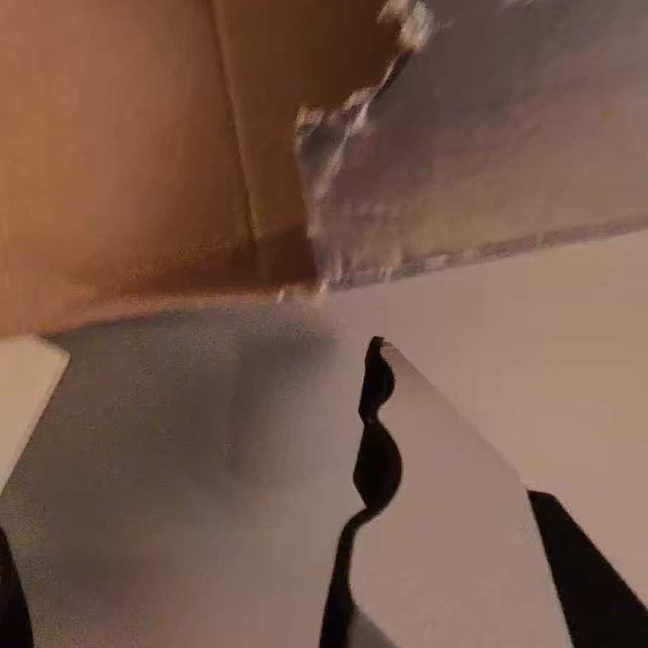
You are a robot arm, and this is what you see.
The spot at [638, 382] is at a depth of 0.192 m.
The depth of the spot at [460, 114] is 0.105 m.
Of the spot at [566, 135] and the spot at [455, 527], the one with the larger depth is the spot at [566, 135].
The estimated depth of the spot at [58, 279] from the camera is 0.154 m.
The z-distance from the camera to the spot at [503, 245] is 0.108 m.
The distance from the camera to the spot at [564, 231] comes out to 0.109 m.
